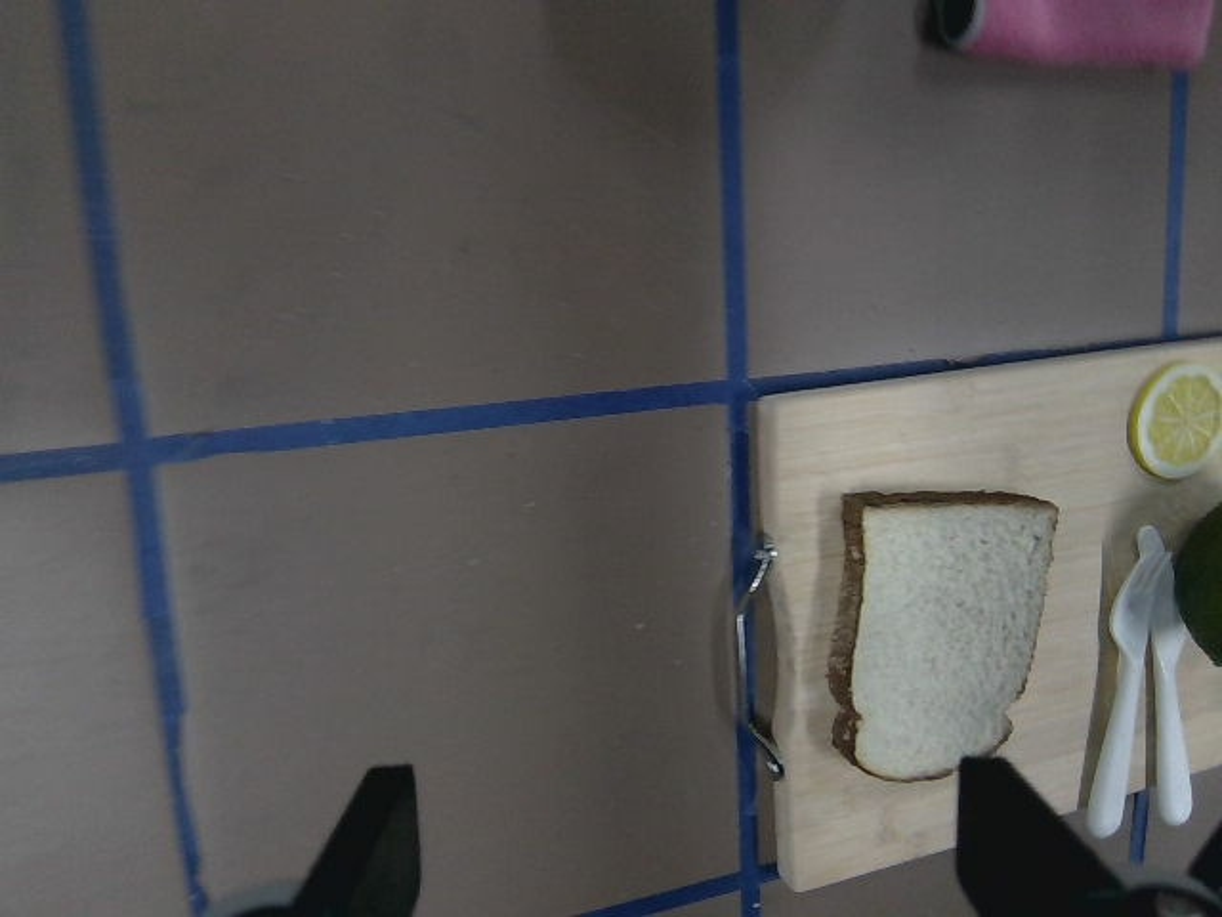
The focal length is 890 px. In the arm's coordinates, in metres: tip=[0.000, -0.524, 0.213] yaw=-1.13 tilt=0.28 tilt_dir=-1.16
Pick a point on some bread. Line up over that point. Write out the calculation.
Bread: pixel (944, 587)
Going straight down, the gripper lands at: (500, 541)
Error right in the image ≈ 0.198 m
Error up in the image ≈ -0.034 m
Image right, in the arm's axes = (cos(yaw), sin(yaw)) = (cos(-1.13), sin(-1.13)) = (0.427, -0.904)
Image up, in the arm's axes = (-sin(yaw), cos(yaw)) = (0.904, 0.427)
Move = error right * image right + error up * image up = 0.198 * (0.427, -0.904) + (-0.034) * (0.904, 0.427) = (0.054, -0.194) m
Target = tip + move = (0.000, -0.524) + (0.054, -0.194) = (0.054, -0.718) m
Length of the move = sqrt(0.054^2 + (-0.194)^2) = 0.201 m
Lined up to begin with (within 0.02 m)? 0.201 >= 0.02, so no
